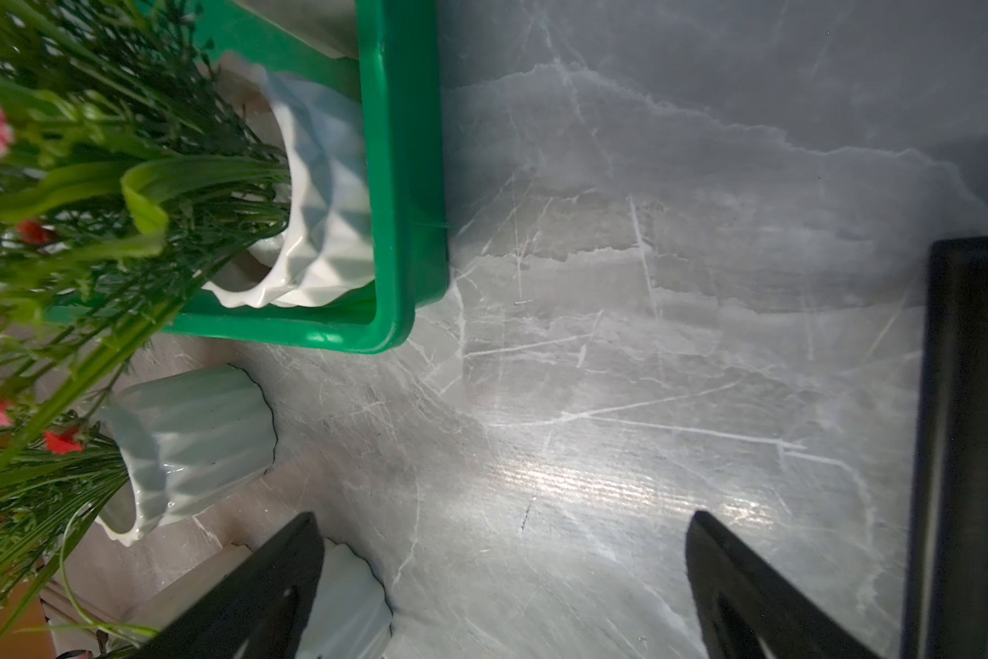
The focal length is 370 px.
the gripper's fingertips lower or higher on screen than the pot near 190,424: lower
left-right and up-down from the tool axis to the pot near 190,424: left: 20cm, down: 7cm
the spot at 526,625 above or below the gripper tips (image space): below
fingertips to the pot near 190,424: 25cm
